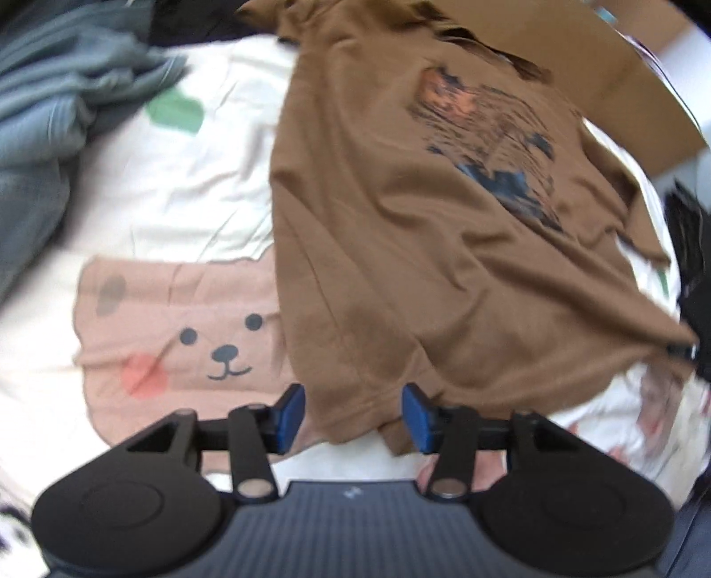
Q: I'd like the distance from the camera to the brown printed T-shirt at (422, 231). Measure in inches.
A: 9.4 in
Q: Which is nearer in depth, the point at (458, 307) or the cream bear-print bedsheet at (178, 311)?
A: the cream bear-print bedsheet at (178, 311)
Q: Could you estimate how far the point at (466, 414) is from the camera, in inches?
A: 3.8 in
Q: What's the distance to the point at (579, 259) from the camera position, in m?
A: 0.278 m
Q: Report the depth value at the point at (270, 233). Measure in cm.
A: 21.4 cm
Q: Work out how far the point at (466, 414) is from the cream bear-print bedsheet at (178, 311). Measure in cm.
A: 17.1 cm
